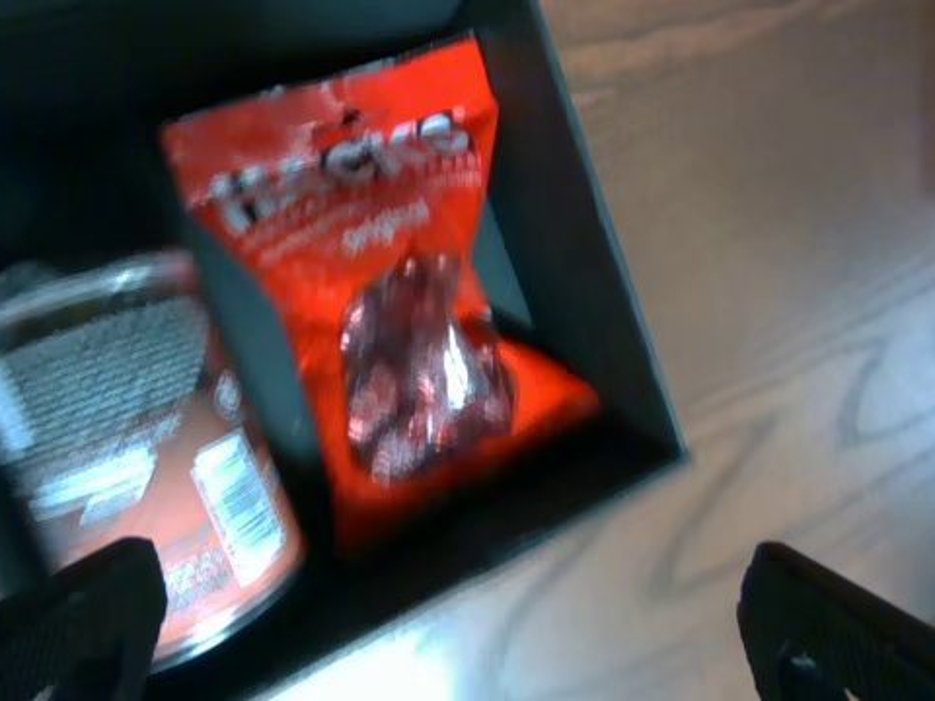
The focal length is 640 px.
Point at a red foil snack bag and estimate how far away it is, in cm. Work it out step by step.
Pixel: (332, 172)
Endpoints: (316, 83), (453, 487)
Apparent span = √((453 - 316)² + (487 - 83)²) = 427 px
Real span ≈ 14.4 cm
Distance from the camera = focal length × real span / apparent span = 640 × 14.4 / 427 = 21.6 cm
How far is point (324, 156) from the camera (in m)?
0.204
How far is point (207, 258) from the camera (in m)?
0.230
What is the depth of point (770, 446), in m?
0.325
